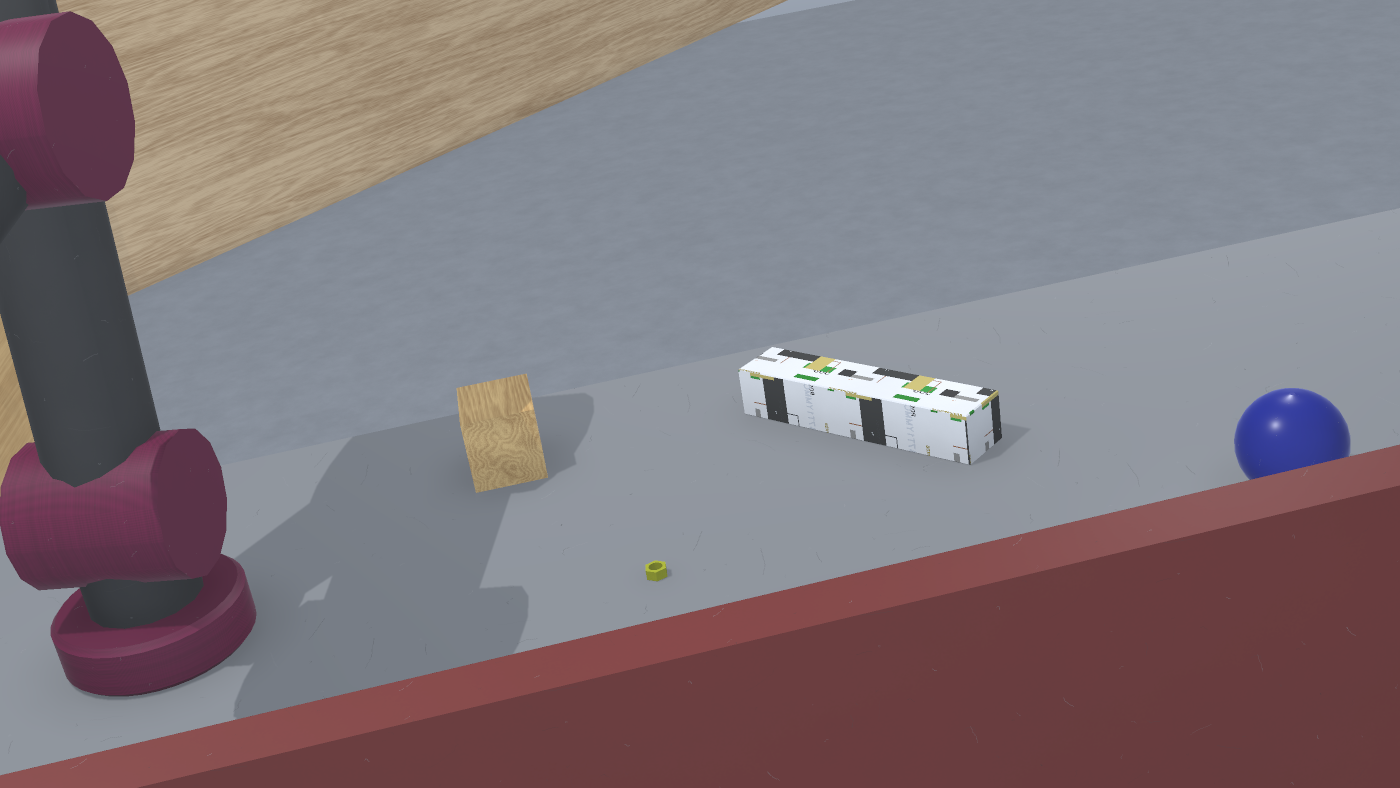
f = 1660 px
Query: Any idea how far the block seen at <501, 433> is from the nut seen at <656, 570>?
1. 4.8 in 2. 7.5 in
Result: 2
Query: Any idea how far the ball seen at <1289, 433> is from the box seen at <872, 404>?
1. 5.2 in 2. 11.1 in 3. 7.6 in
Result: 2
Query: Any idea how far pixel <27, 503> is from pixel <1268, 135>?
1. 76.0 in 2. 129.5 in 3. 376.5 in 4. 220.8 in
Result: 2
